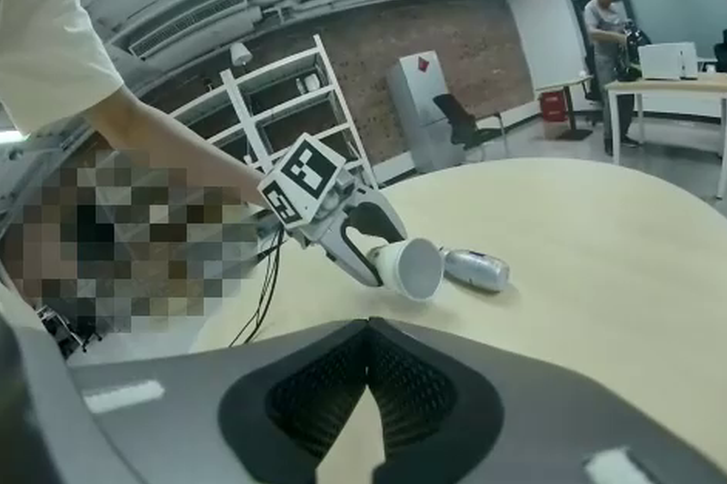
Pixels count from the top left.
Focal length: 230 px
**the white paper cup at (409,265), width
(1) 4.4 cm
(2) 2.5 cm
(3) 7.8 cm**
(3) 7.8 cm

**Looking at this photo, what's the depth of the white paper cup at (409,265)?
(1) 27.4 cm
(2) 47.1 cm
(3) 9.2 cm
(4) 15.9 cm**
(1) 27.4 cm

